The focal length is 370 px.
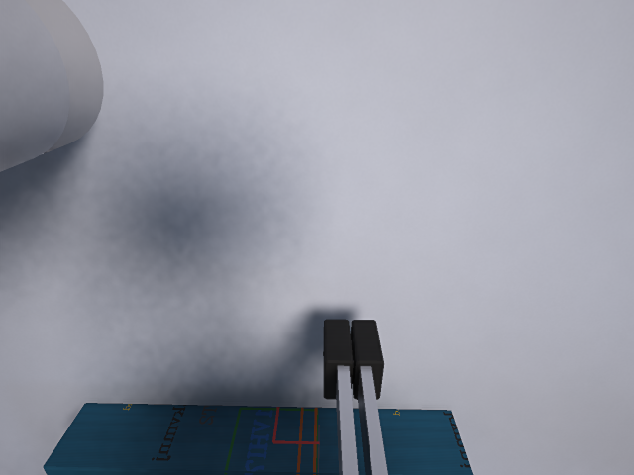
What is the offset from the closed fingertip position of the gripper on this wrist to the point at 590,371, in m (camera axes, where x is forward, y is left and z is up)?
(0.024, -0.096, -0.020)

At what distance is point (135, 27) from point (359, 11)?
56 millimetres

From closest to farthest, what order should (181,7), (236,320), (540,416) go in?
(181,7), (236,320), (540,416)

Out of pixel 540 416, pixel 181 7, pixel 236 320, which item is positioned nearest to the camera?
pixel 181 7

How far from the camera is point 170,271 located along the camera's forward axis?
127 mm

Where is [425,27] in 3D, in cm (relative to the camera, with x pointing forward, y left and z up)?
(9.2, -2.7, 5.2)

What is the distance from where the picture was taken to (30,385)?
0.155 meters

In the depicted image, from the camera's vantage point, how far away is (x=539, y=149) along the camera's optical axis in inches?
4.13

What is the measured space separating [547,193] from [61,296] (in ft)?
0.541

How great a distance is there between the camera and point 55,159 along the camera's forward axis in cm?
10.9

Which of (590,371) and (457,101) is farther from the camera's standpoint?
(590,371)

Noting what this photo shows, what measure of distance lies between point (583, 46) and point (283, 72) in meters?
0.076

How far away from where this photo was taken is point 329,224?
0.117 metres

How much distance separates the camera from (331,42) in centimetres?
9.4

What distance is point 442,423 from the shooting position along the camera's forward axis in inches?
5.92

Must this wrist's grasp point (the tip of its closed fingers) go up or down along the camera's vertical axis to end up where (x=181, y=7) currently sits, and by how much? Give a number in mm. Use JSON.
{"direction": "up", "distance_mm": 88}

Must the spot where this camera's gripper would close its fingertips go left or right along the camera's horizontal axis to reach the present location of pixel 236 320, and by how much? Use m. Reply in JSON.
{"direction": "left", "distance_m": 0.040}

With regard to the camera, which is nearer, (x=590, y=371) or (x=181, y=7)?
(x=181, y=7)

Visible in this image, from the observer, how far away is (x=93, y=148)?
108 millimetres

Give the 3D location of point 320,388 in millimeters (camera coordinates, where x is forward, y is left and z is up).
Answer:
(152, -1, -62)

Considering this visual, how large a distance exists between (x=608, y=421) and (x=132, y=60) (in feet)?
0.723

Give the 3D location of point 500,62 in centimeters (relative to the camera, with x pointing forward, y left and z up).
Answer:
(9.5, -4.7, 4.5)

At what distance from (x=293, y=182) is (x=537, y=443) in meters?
0.161

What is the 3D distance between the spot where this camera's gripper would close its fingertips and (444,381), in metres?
0.056

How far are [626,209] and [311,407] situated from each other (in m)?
0.133

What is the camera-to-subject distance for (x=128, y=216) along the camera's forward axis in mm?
117

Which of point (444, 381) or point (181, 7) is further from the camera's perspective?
point (444, 381)
